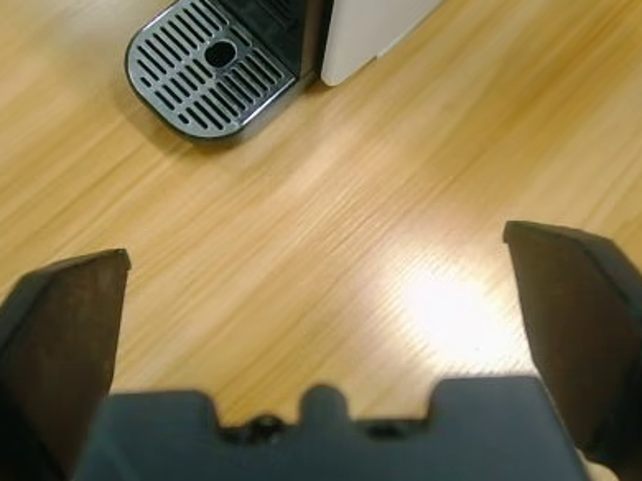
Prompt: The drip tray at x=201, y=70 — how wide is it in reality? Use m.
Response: The drip tray at x=201, y=70: about 0.084m.

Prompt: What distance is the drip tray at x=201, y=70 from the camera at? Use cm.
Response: Close to 29.0cm.

